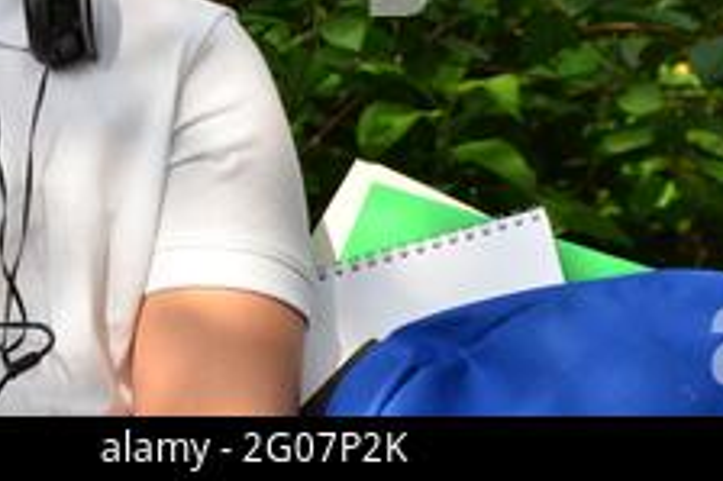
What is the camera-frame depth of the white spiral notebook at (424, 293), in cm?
177.2
